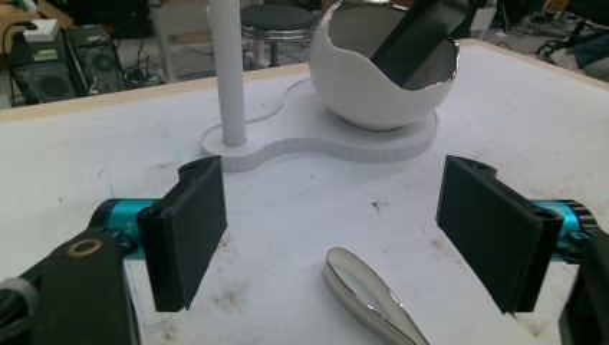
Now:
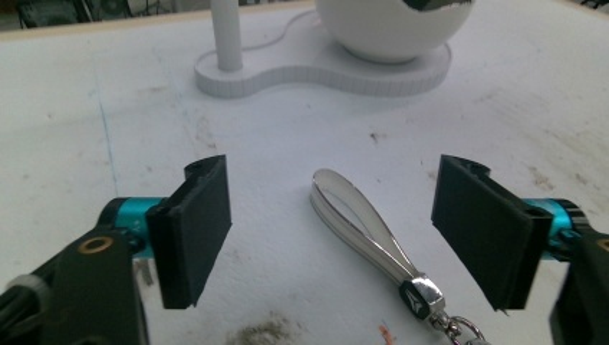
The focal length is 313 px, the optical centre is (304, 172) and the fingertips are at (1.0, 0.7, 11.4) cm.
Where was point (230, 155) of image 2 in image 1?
[242, 233]
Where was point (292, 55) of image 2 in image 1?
[292, 126]
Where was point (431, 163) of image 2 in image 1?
[432, 228]
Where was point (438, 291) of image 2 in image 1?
out of view
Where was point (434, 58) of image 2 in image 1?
[423, 122]
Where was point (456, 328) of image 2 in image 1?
out of view
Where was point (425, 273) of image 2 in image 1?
out of view
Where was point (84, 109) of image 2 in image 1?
[94, 191]
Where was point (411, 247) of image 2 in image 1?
[424, 322]
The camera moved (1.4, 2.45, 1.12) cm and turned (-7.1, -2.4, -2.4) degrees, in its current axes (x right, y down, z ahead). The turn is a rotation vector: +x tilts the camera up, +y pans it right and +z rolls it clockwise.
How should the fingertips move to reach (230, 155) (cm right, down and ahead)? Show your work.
Same point in image 1: (242, 233)
Lens distortion: small
Corrected for the turn = (242, 233) rotated by (7.1, 2.4, 2.4) degrees = (255, 191)
Parallax in y = 191 - 155 = 36 px
Pixels from centre = 191 - 172 = 19 px
Depth = (focal length * move down - pixels from centre * move ahead) / parallax = (313 * 2.45 - 19 * 1.12) / 36 = (766.85 - 21.28) / 36 = 745.57 / 36 = 20.7 cm
Right of the camera = (x - centre x) * depth / focal length = (230 - 304) * 20.7 / 313 = -4.9 cm
Down from the camera = (y - centre y) * depth / focal length = (155 - 172) * 20.7 / 313 = -1.1 cm
Offset = (right, down, depth) - fingertips = (-4.9, -1.1, 20.7) - (1.0, 0.7, 11.4) = (-5.9, -1.8, 9.3) cm
If I closed now, would that point be between the fingertips? no
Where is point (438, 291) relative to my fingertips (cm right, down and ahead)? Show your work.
Same point in image 1: out of view, so can't triangulate
Depth by eye ~ 13.9 cm
Right of the camera = (x - centre x) * depth / focal length = (438 - 304) * 13.9 / 313 = 6.0 cm
Down from the camera = (y - centre y) * depth / focal length = (291 - 172) * 13.9 / 313 = 5.3 cm
Offset = (right, down, depth) - fingertips = (6.0, 5.3, 13.9) - (1.0, 0.7, 11.4) = (5.0, 4.6, 2.5) cm
If I closed now, would that point be between the fingertips? no
